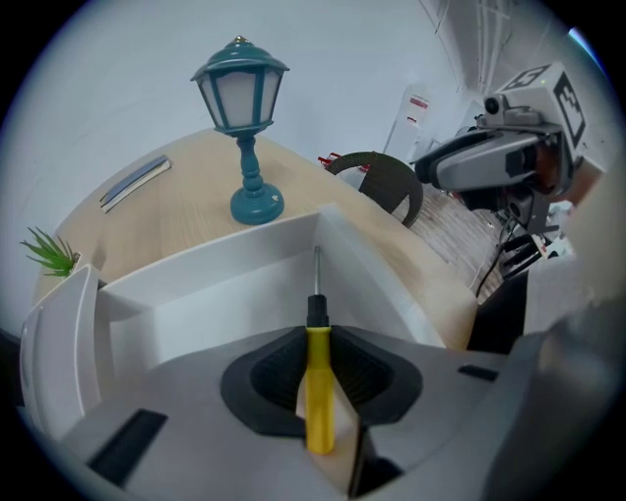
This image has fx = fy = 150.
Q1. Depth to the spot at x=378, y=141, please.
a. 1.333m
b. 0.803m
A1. a

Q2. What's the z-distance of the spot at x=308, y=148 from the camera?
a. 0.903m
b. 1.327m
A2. a

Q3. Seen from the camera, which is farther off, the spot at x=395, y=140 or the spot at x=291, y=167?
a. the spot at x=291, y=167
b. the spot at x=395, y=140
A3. b

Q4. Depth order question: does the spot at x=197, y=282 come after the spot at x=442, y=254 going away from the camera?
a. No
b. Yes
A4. a

